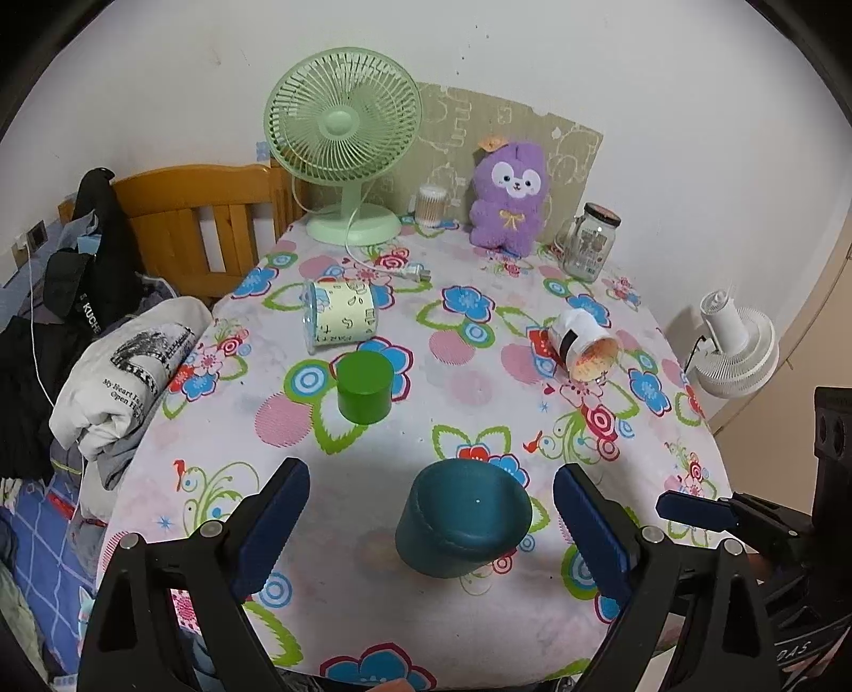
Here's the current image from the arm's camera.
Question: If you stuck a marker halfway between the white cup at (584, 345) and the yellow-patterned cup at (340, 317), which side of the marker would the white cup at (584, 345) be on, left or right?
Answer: Right

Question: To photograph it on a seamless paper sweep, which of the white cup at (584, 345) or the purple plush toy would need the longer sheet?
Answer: The purple plush toy

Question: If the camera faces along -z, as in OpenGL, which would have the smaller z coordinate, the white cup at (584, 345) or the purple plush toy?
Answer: The purple plush toy

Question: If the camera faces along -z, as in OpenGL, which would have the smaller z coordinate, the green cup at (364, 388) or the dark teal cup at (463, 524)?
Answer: The green cup

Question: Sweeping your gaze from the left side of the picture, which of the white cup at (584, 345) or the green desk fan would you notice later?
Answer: The white cup

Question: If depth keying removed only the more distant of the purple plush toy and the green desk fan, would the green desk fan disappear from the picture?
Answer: No

